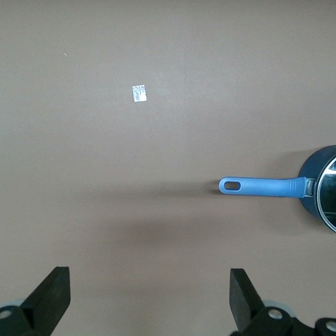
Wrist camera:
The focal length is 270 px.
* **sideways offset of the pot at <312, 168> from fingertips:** Right by 11.0 in
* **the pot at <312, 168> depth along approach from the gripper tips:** 13.6 in
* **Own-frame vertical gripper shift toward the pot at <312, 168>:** Up
